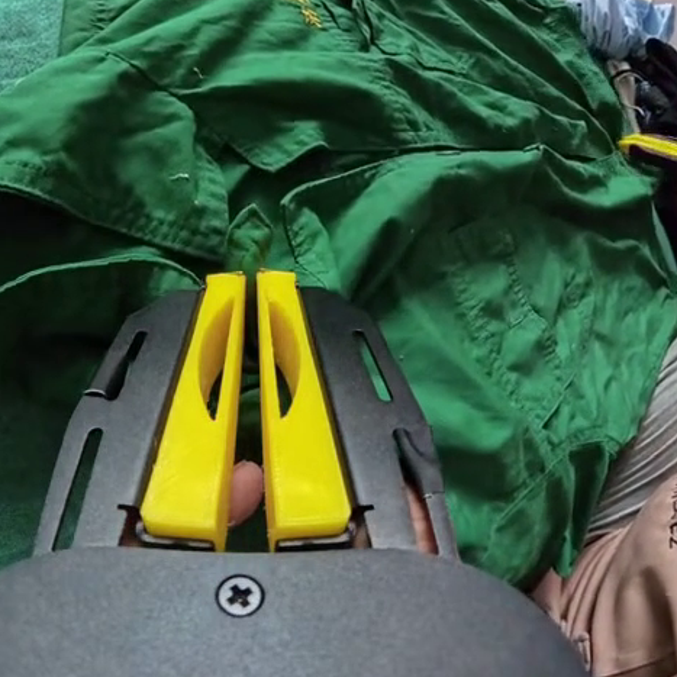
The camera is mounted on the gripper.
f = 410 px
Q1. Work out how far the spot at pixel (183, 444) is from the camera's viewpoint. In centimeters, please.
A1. 7.3 centimeters.

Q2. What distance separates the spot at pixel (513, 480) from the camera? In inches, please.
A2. 11.1 inches.

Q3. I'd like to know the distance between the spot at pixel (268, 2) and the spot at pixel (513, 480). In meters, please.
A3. 0.418 meters.

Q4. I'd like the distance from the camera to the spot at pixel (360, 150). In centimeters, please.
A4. 28.3 centimeters.

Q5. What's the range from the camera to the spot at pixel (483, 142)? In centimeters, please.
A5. 37.1 centimeters.

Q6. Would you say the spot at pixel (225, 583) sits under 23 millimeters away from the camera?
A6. No.

